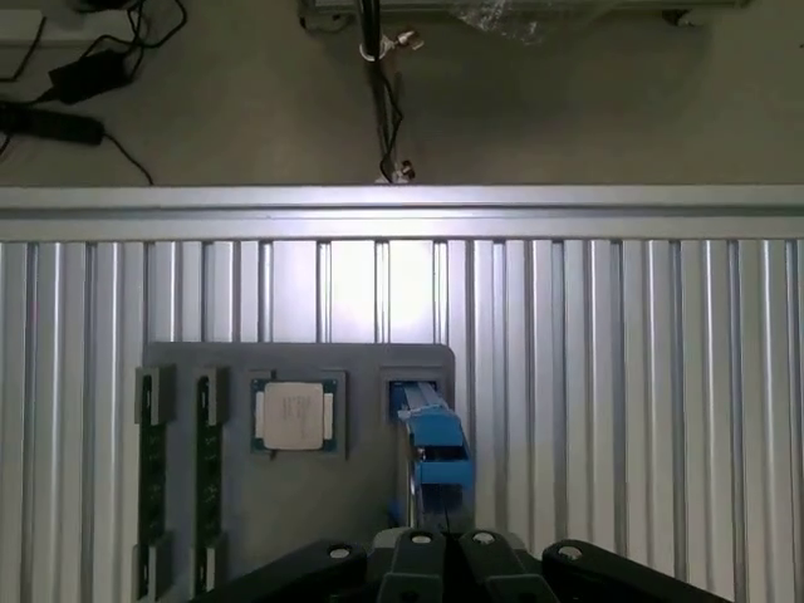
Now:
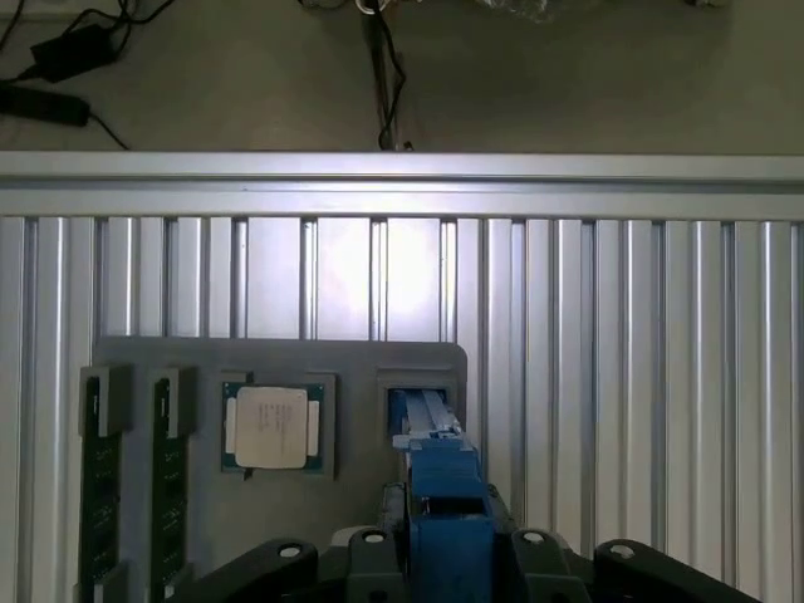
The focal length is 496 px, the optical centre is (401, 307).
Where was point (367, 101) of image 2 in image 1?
[367, 119]
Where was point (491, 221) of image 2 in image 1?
[477, 242]
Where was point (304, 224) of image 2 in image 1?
[319, 245]
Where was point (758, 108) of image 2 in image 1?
[739, 122]
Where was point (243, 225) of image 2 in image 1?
[268, 247]
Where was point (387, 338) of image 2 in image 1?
[390, 340]
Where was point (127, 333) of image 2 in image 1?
[171, 339]
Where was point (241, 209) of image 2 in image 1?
[266, 234]
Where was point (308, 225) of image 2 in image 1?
[322, 246]
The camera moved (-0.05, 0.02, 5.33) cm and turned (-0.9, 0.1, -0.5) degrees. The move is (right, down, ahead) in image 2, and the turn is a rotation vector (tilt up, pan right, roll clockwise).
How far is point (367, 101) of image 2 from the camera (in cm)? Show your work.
In image 1: (367, 119)
Lens distortion: small
Corrected for the turn = (367, 119) rotated by (0.9, -0.1, 0.5) degrees = (368, 110)
Shift in y = 110 - 101 = 9 px, too small to triangulate
Depth by eye ≈ 113.4 cm
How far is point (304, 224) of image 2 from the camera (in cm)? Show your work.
In image 1: (319, 245)
Lens distortion: small
Corrected for the turn = (319, 245) rotated by (0.9, -0.1, 0.5) degrees = (319, 236)
Shift in x = 319 - 304 = 15 px
Pixels from centre = 319 - 401 = -82 px
Depth = (focal length · move right - pixels from centre · move ahead) / shift = (496 · (-0.05) - (-82) · 5.33) / 15 = (-24.8 - (-437.06)) / 15 = 412.26 / 15 = 27.5 cm
